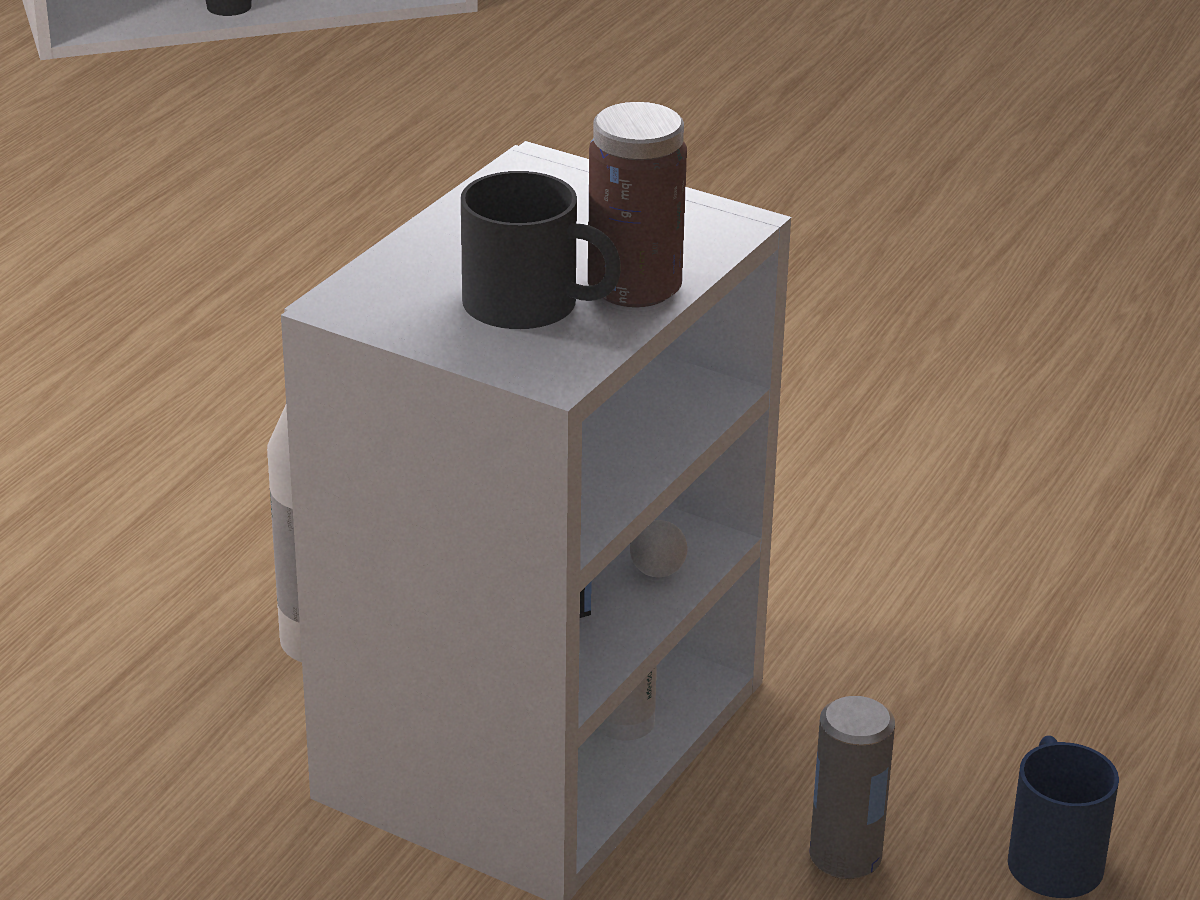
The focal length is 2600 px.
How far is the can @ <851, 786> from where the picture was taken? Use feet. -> about 6.0 feet
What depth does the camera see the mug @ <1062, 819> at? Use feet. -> about 6.0 feet
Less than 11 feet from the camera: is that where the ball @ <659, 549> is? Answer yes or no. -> yes
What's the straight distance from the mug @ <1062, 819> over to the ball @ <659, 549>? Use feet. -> about 1.1 feet
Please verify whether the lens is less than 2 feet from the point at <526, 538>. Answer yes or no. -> no
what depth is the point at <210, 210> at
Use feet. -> about 9.0 feet
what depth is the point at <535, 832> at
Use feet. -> about 6.0 feet
